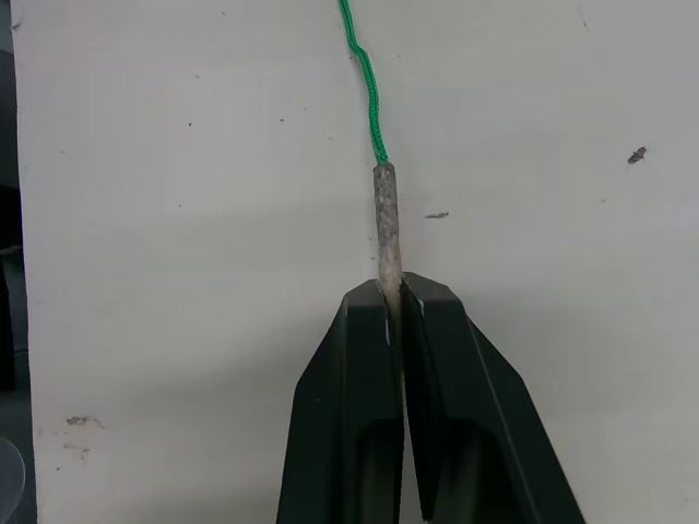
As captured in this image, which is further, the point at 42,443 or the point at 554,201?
the point at 554,201

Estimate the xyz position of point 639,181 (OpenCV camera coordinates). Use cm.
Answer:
(7.6, -2.0, 11.2)

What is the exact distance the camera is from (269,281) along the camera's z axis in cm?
10.0

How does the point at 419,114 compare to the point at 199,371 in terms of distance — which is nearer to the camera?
the point at 199,371

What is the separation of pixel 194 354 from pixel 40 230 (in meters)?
0.05

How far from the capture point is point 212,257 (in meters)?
0.10

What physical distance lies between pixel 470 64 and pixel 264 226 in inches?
2.90

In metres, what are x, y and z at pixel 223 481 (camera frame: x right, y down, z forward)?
(-0.026, 0.045, 0.086)

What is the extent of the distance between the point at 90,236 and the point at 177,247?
0.072ft

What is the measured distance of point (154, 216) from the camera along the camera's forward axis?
0.343 ft

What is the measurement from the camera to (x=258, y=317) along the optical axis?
0.10 meters

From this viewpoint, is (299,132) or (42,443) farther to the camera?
(299,132)

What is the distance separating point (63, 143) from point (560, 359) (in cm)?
13.4

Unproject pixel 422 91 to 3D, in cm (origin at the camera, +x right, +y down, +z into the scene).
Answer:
(2.0, -4.6, 11.6)

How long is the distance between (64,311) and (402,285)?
0.08 meters

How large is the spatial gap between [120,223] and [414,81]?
0.09 m

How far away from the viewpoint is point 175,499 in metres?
0.09

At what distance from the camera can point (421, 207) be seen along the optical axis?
0.347ft

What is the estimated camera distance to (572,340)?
0.10 metres

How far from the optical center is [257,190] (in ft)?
0.35

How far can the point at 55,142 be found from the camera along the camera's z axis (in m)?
0.11
